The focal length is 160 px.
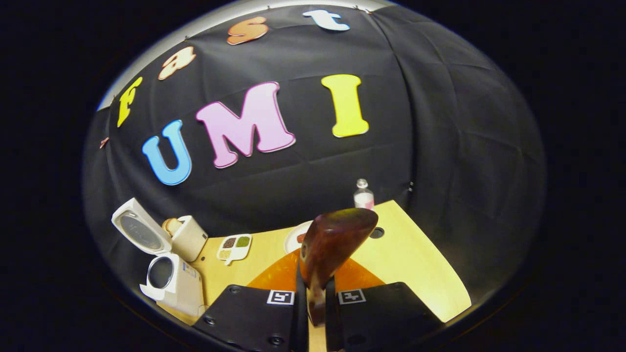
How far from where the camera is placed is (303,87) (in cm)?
51.6

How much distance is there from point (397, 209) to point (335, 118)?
472mm

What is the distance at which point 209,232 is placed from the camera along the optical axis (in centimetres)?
67.5

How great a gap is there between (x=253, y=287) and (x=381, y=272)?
390 mm

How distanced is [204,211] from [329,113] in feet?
2.55

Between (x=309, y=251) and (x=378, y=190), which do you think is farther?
(x=378, y=190)

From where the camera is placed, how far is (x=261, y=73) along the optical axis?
456 mm

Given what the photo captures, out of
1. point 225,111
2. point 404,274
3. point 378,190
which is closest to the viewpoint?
point 404,274

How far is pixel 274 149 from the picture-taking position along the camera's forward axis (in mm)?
589

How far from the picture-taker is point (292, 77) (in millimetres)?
490

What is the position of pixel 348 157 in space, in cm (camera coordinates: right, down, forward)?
(14.8, -11.0, 65.6)

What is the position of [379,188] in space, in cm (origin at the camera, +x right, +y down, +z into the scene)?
(33.1, 4.6, 74.7)

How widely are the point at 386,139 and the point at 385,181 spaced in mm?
237

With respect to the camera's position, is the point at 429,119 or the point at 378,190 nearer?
the point at 429,119

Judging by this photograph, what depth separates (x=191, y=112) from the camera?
0.45 m

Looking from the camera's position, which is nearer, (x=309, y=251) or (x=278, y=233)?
(x=309, y=251)

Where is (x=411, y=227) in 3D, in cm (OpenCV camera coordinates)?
(32.3, 17.7, 42.5)

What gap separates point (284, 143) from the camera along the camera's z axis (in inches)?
23.11

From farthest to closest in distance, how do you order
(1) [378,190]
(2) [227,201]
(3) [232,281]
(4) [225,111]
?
1. (1) [378,190]
2. (2) [227,201]
3. (4) [225,111]
4. (3) [232,281]

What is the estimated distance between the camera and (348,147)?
25.17 inches

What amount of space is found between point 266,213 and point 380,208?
1.635 ft

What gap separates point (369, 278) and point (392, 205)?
1.841 ft

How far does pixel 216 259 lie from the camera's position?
478 mm
